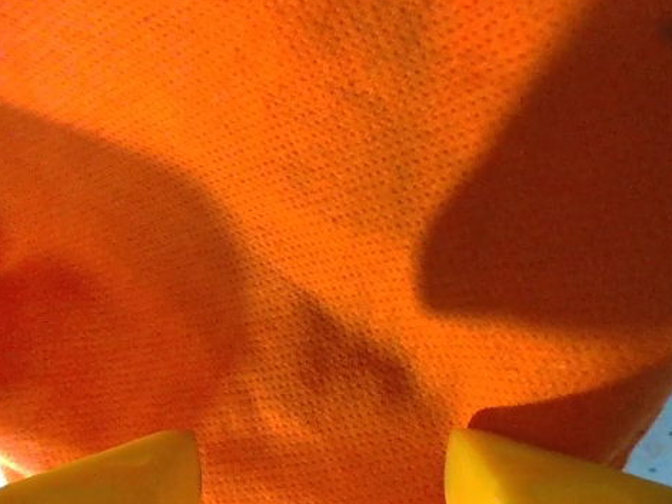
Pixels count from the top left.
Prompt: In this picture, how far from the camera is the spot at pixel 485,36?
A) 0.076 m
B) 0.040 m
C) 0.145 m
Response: A

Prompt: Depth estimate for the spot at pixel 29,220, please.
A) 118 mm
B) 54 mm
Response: A

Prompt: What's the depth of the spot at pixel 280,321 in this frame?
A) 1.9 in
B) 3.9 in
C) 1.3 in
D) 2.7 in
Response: B

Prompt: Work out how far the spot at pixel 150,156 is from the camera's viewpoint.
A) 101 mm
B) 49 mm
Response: A

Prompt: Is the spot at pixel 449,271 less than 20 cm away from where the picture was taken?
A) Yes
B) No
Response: A

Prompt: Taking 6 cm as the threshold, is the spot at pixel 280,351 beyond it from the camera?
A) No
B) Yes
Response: B

